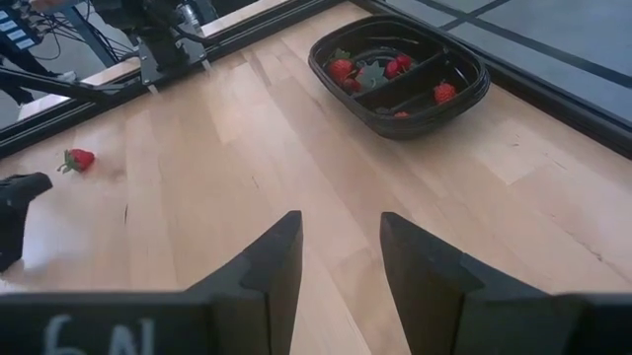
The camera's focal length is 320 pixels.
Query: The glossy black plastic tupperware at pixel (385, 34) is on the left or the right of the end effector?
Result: It's right for the glossy black plastic tupperware at pixel (385, 34).
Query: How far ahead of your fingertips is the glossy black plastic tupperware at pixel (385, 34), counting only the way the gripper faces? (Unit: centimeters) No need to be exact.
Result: Still 41 cm.
